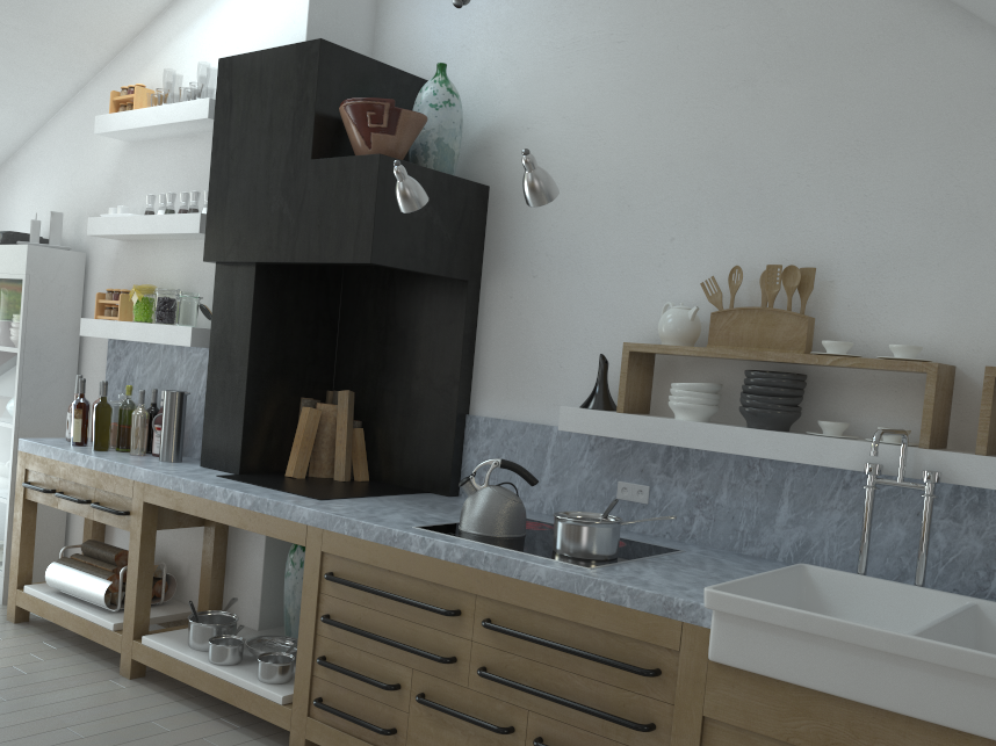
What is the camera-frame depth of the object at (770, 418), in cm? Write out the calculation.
Edge pixels: (738, 410), (801, 412)
Real size across the line of sight ≈ 21.8 cm
Apparent size = √((801 - 738)² + (412 - 410)²) = 63 px
Focal length ≈ 1030 px
Distance = focal length · real size / apparent size = 1030 · 21.8 / 63 = 356.4 cm
